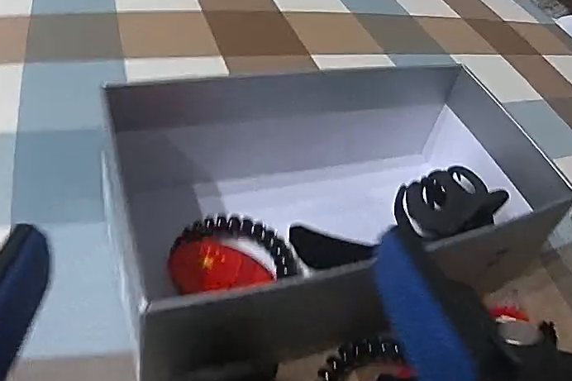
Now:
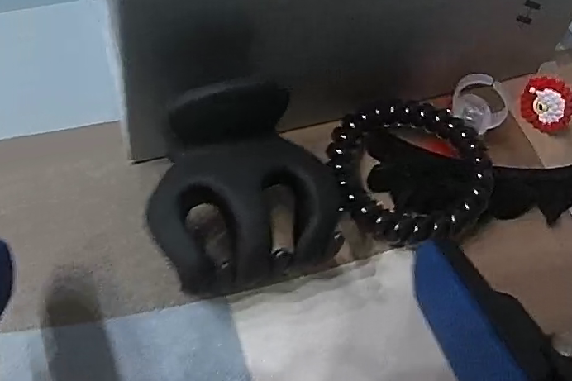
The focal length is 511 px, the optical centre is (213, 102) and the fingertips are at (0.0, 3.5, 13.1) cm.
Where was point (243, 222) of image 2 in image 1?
out of view
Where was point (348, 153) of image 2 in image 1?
out of view
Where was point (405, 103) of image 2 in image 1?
[382, 340]
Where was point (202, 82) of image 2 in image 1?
[204, 364]
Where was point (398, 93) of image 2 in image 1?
[376, 330]
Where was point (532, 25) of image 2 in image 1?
[501, 263]
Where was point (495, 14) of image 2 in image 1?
[466, 267]
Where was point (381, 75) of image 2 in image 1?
[361, 320]
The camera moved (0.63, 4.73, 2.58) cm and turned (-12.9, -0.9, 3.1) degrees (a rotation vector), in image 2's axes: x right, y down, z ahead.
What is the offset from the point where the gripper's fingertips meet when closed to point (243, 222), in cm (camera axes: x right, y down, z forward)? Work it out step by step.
Same point in image 1: out of view, so can't triangulate
Depth by eye ~ 11.2 cm
Right of the camera = (x - centre x) * depth / focal length = (243 - 213) * 11.2 / 511 = 0.7 cm
Down from the camera = (y - centre y) * depth / focal length = (222 - 102) * 11.2 / 511 = 2.6 cm
From the fingertips = (right, down, depth) - fingertips = (0.7, 2.6, 11.2) - (0.0, 3.5, 13.1) = (0.7, -0.9, -1.9) cm
Would the fingertips close on that exact spot? maybe
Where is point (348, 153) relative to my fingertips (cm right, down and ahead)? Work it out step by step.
Same point in image 1: out of view, so can't triangulate
Depth by eye ~ 15.2 cm
Right of the camera = (x - centre x) * depth / focal length = (348 - 213) * 15.2 / 511 = 4.0 cm
Down from the camera = (y - centre y) * depth / focal length = (153 - 102) * 15.2 / 511 = 1.5 cm
From the fingertips = (right, down, depth) - fingertips = (4.0, 1.5, 15.2) - (0.0, 3.5, 13.1) = (4.0, -2.0, 2.1) cm
Would the fingertips close on that exact spot? no
